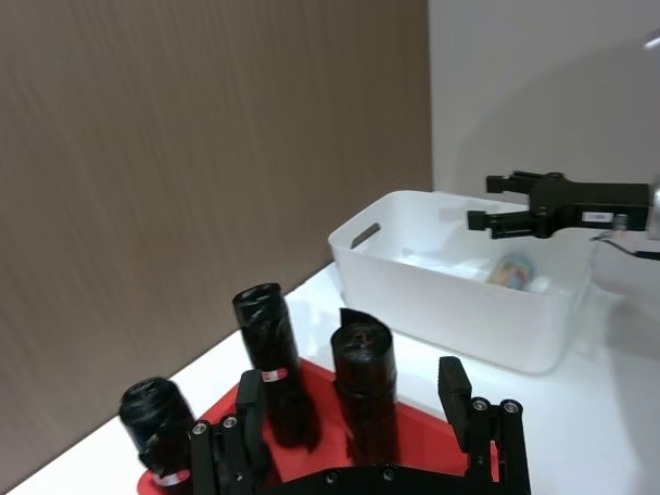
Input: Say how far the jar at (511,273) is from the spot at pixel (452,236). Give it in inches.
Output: 4.0 inches
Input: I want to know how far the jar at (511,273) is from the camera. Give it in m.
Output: 0.609 meters
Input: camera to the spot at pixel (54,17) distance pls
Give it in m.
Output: 0.373 meters
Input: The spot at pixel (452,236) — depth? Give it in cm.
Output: 65.1 centimeters
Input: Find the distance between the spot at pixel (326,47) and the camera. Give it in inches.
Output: 24.2 inches
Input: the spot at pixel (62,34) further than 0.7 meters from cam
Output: no
